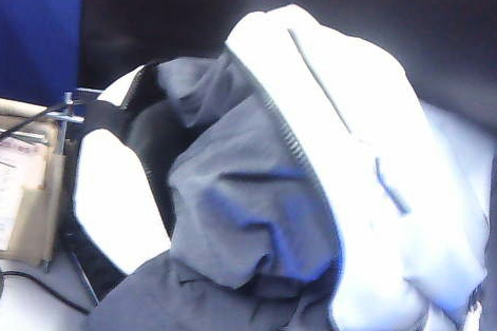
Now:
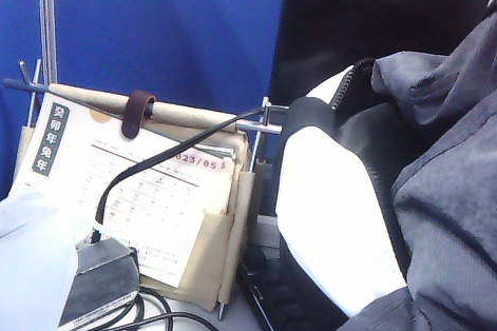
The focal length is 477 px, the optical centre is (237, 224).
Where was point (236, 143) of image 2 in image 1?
[47, 130]
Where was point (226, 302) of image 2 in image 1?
[49, 258]
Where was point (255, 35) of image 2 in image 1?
[66, 7]
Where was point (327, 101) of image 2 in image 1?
[118, 103]
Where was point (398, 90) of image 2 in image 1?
[171, 96]
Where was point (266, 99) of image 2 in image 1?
[69, 95]
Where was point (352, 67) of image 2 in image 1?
[142, 68]
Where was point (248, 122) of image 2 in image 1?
[55, 114]
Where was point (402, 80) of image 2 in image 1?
[173, 90]
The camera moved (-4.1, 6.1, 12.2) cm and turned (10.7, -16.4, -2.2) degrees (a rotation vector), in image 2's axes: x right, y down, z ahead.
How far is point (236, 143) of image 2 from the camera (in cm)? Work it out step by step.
In image 1: (47, 130)
Lens distortion: small
Corrected for the turn = (47, 130) rotated by (-10.7, 16.4, 2.2) degrees = (197, 220)
Disparity in y = 220 - 143 = 77 px
Pixels from centre = 220 - 224 = -4 px
Depth = (focal length * move down - pixels from centre * move ahead) / disparity = (477 * 6.1 - (-4) * 12.2) / 77 = (2909.7 - (-48.8)) / 77 = 2958.5 / 77 = 38.4 cm
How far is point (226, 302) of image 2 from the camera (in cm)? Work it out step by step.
In image 1: (49, 258)
Lens distortion: small
Corrected for the turn = (49, 258) rotated by (-10.7, 16.4, 2.2) degrees = (189, 340)
Disparity in y = 340 - 302 = 38 px
Pixels from centre = 340 - 224 = 116 px
Depth = (focal length * move down - pixels from centre * move ahead) / disparity = (477 * 6.1 - 116 * 12.2) / 38 = (2909.7 - 1415.2) / 38 = 1494.5 / 38 = 39.3 cm
